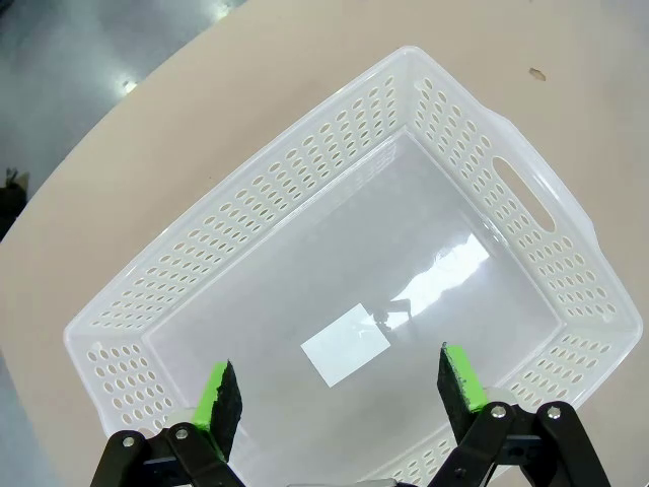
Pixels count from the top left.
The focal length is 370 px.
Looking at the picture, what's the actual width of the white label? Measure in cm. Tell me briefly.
I'd say 5.1 centimetres.
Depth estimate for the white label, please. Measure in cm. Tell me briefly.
Roughly 24.6 centimetres.
